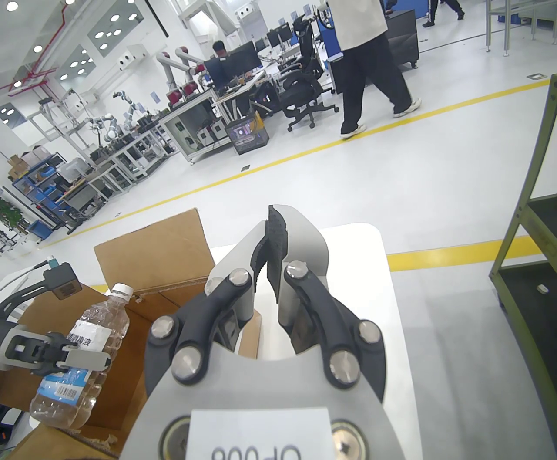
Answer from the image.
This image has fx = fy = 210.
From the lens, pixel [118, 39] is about 4.8 metres away.
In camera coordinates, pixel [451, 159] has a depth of 1.3 metres.
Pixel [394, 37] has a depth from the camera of 2.4 metres.
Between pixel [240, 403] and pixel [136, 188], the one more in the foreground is pixel [240, 403].
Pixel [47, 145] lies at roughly 4.9 metres from the camera.
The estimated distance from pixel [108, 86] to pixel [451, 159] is 7.6 metres.
